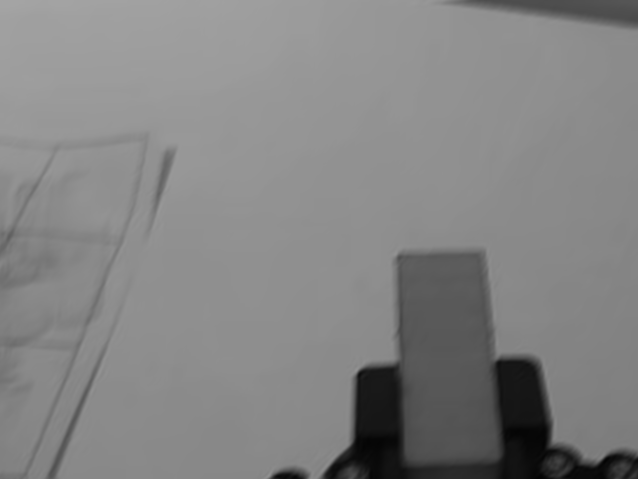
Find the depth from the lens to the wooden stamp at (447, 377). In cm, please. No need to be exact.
17 centimetres.
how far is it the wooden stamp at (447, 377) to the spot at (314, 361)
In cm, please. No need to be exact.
9 centimetres.
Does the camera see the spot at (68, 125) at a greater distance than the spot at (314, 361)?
Yes.
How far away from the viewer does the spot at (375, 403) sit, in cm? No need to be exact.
16 centimetres.
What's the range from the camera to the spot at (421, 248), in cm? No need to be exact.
27 centimetres.
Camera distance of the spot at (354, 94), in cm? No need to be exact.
31 centimetres.
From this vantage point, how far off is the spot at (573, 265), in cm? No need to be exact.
27 centimetres.
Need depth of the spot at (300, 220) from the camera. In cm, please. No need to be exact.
28 centimetres.
